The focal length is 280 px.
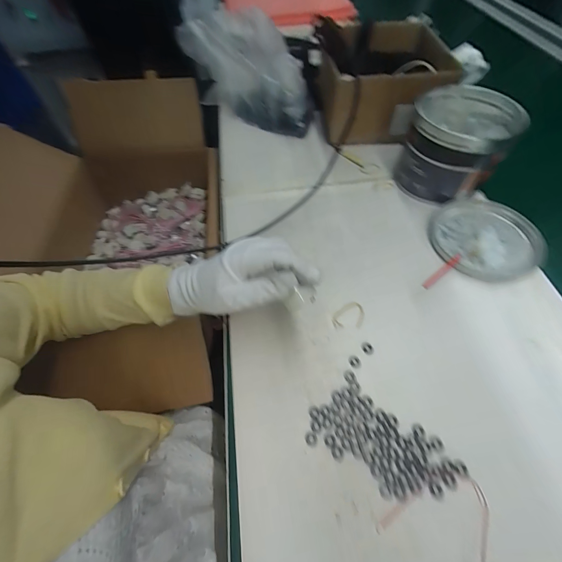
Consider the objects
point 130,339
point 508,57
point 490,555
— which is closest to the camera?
point 490,555

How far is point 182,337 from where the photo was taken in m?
0.45

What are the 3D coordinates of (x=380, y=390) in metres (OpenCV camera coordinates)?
(0.098, 0.108, 0.276)

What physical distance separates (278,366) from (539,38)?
1356 millimetres

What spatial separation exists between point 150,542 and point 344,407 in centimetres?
21.6

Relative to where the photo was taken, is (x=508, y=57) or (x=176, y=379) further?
(x=508, y=57)

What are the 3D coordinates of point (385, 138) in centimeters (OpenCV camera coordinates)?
(17.7, -24.2, 47.7)

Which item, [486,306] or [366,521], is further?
[486,306]

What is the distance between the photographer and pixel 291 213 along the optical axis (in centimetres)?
37.5

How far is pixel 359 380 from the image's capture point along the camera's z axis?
0.921 ft

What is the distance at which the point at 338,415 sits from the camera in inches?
10.44

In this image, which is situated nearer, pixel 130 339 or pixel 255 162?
pixel 130 339

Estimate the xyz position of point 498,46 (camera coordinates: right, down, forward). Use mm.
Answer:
(792, -853, 1023)

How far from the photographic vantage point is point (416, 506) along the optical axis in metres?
0.23

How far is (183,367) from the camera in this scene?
1.498ft

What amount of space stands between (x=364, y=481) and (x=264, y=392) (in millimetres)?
111

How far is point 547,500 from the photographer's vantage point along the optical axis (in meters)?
0.23

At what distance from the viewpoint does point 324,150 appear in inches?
19.38

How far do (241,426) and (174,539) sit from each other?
0.432ft

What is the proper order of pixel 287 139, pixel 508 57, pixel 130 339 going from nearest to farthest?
pixel 130 339, pixel 287 139, pixel 508 57

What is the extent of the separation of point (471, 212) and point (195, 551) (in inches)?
20.43

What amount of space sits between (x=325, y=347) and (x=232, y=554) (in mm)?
182

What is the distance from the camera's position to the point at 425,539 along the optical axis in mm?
216
